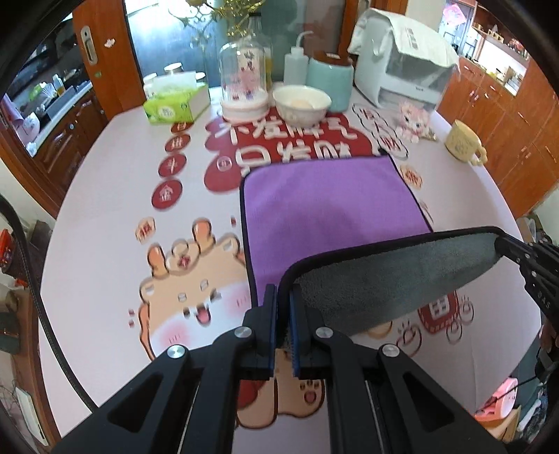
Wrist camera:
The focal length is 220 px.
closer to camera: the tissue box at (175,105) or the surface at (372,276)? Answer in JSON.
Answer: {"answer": "surface at (372,276)"}
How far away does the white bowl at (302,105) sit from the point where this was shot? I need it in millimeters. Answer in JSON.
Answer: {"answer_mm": 362}
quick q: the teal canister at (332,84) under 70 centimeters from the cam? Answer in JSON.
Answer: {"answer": true}
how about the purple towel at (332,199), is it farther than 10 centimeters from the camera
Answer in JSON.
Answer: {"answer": true}
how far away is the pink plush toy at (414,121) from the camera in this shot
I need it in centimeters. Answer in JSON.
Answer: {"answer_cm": 36.3}
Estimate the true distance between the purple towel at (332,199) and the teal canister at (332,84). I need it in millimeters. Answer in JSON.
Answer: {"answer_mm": 274}
